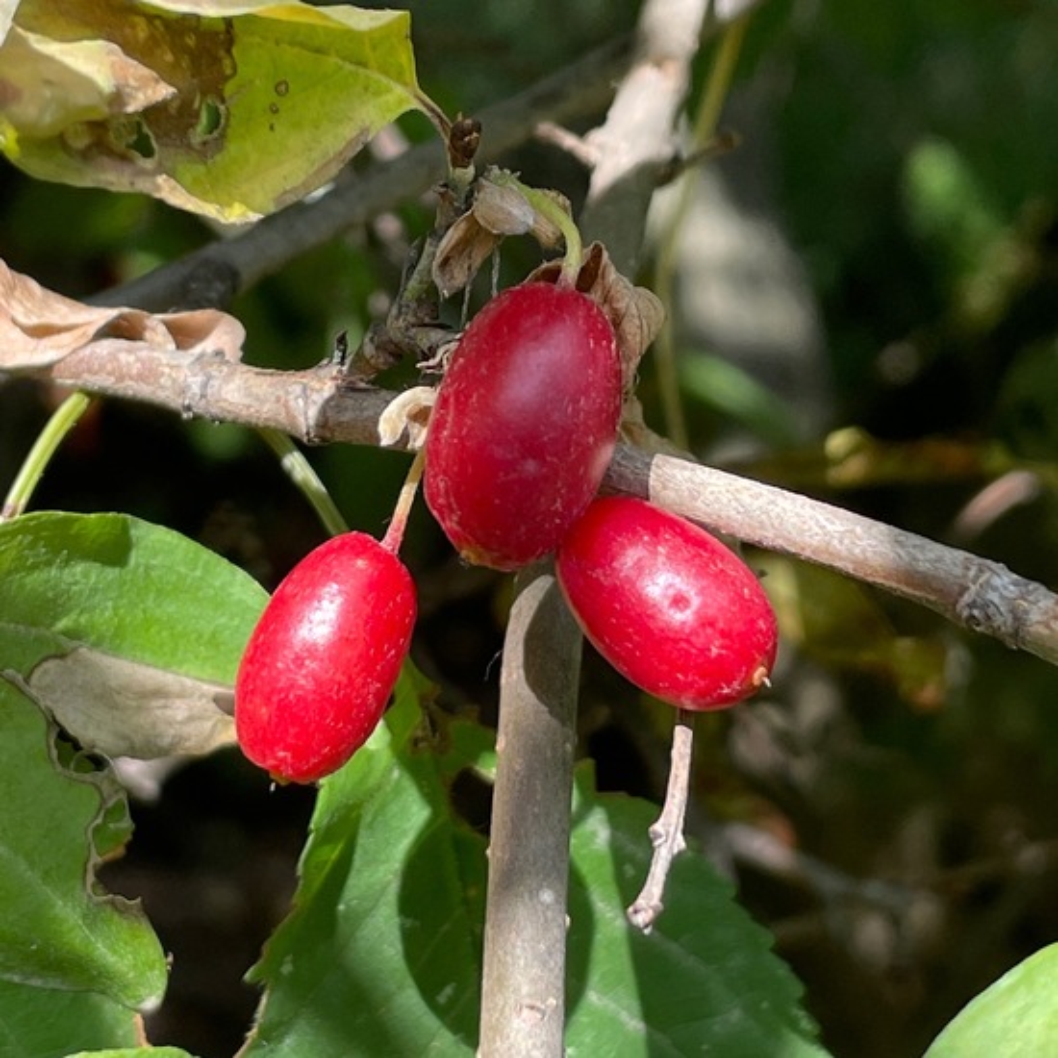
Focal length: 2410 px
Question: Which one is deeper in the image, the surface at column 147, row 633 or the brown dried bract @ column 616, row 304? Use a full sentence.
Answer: Of the brown dried bract @ column 616, row 304 and the surface at column 147, row 633, the camera is farther from the surface at column 147, row 633.

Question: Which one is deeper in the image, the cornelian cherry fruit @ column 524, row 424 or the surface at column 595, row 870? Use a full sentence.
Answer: Of the surface at column 595, row 870 and the cornelian cherry fruit @ column 524, row 424, the camera is farther from the surface at column 595, row 870.

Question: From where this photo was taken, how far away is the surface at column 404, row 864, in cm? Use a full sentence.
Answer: Relative to the camera, the surface at column 404, row 864 sits at a depth of 17.8cm.

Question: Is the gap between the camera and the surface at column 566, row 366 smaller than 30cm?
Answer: Yes

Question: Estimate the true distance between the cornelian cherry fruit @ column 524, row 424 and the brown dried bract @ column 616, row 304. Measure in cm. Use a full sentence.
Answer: The Euclidean distance from the cornelian cherry fruit @ column 524, row 424 to the brown dried bract @ column 616, row 304 measures 1.4cm.

